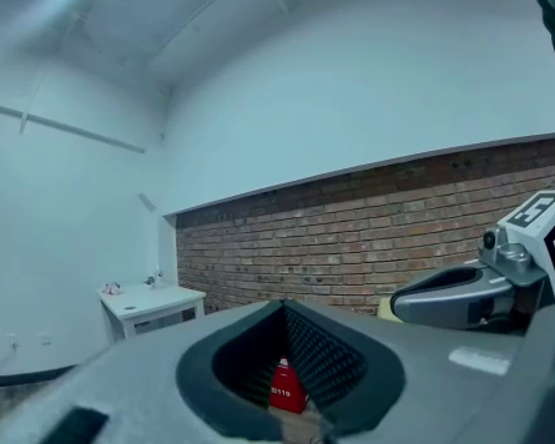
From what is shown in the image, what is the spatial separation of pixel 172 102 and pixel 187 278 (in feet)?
6.561

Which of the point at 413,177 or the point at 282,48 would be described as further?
the point at 282,48

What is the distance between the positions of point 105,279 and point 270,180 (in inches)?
64.14

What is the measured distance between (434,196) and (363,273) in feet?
1.762

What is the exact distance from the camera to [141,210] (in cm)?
159.9

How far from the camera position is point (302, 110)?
999 mm

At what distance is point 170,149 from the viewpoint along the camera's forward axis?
5.605 ft

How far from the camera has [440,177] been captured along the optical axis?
0.757m

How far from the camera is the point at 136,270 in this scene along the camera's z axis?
150.1 centimetres

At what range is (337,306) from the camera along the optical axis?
0.991 metres

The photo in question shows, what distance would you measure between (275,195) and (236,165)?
0.337m

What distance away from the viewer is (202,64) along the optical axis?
159.4 centimetres

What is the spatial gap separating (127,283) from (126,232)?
471 millimetres

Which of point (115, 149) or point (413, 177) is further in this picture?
point (115, 149)

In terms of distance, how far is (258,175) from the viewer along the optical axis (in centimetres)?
113.1

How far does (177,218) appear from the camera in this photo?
179.4 centimetres

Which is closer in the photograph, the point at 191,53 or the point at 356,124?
the point at 356,124

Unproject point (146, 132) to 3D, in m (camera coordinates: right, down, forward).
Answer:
(-1.409, -0.945, 1.646)

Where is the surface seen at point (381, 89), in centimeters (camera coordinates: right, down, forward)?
(54.7, -68.8, 78.0)

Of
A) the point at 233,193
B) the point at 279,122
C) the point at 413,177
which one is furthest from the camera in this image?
the point at 233,193

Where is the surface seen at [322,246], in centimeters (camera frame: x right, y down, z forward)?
(25.6, 14.0, 106.0)

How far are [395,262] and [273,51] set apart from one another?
165.6 cm

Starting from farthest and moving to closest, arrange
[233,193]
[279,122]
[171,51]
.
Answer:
1. [171,51]
2. [233,193]
3. [279,122]
